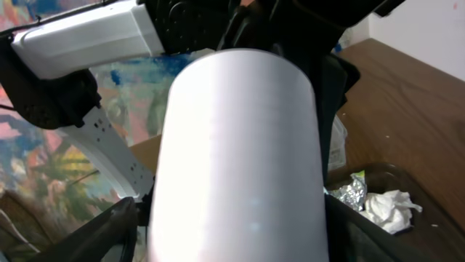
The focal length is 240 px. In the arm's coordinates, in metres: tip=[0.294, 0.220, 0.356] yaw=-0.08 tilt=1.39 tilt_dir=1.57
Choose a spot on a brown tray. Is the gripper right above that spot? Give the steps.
Brown tray: pixel (438, 240)
Where the gripper would land: (229, 216)
Error right in the picture ≈ 0.180 m
Error up in the picture ≈ 0.135 m, after correcting for the viewing angle (in raw pixels, the point is below the landing spot)
Picture right, in the arm's axes = (cos(yaw), sin(yaw)) = (cos(-0.08), sin(-0.08)) = (0.997, -0.080)
Picture up, in the arm's axes = (-sin(yaw), cos(yaw)) = (0.080, 0.997)
Move = error right * picture right + error up * picture up = 0.180 * (0.997, -0.080) + 0.135 * (0.080, 0.997) = (0.190, 0.120) m
New position = tip + move = (0.294, 0.220) + (0.190, 0.120) = (0.484, 0.340) m
Distance to move = sqrt(0.190^2 + 0.120^2) = 0.225 m
Lined up (within 0.02 m)? 0.225 >= 0.02, so no
